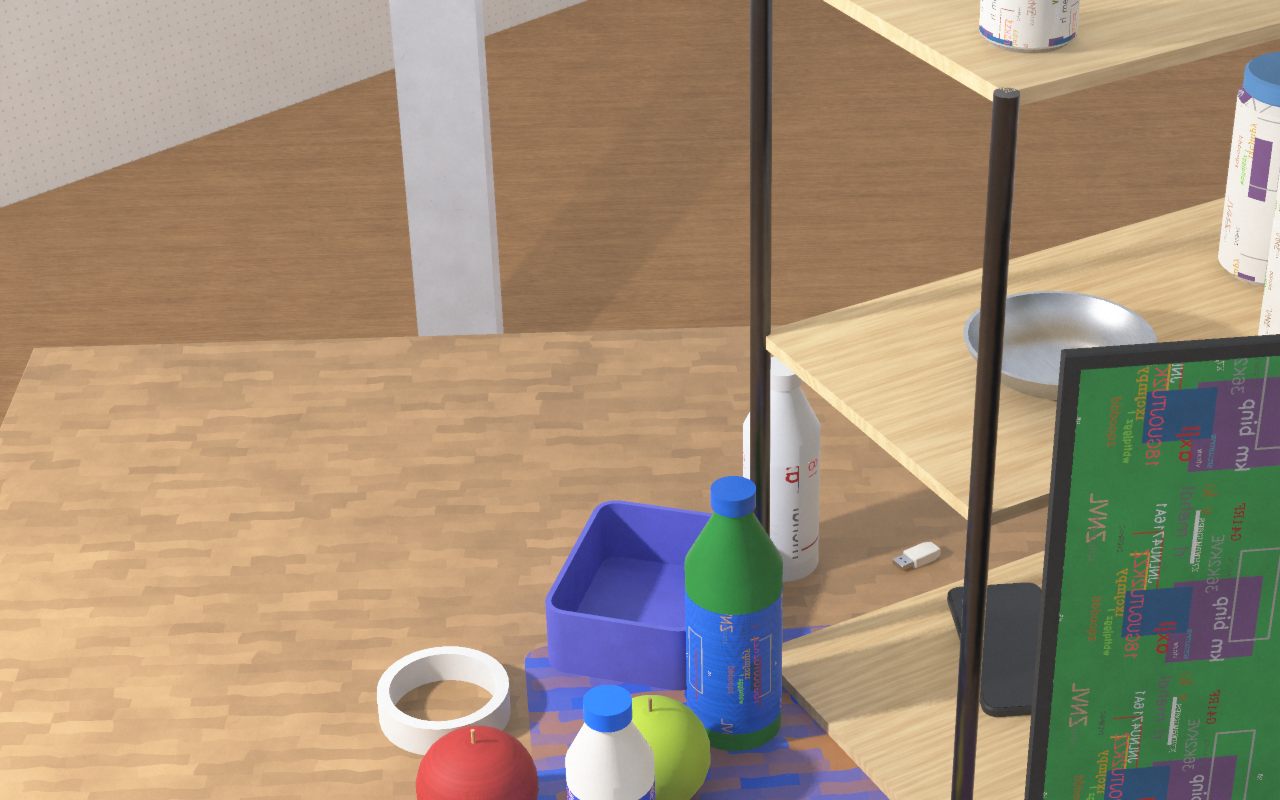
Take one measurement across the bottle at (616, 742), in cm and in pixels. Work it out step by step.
Physical size: about 4.5 cm
Edge pixels: (573, 742), (647, 742)
Size in the image = 647 - 573 = 74 px
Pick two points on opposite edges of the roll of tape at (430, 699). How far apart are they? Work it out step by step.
Physical size: about 9.5 cm
Edge pixels: (379, 715), (507, 676)
Size in the image = sqrt((507 - 379)^2 + (715 - 676)^2) = 134 px
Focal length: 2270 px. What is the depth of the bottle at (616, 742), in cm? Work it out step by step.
Distance from the camera = focal length * physical size / size in the image = 2270 * 4.5 / 74 = 138.0 cm
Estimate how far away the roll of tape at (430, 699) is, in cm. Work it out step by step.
Distance from the camera = focal length * physical size / size in the image = 2270 * 9.5 / 134 = 160.9 cm
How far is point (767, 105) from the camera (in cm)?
142.0
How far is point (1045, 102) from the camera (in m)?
3.980
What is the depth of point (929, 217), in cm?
361.3
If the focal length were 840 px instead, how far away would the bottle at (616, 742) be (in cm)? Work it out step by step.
Distance from the camera = focal length * physical size / size in the image = 840 * 4.5 / 74 = 51.1 cm
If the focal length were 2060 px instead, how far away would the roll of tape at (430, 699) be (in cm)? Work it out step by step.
Distance from the camera = focal length * physical size / size in the image = 2060 * 9.5 / 134 = 146.0 cm
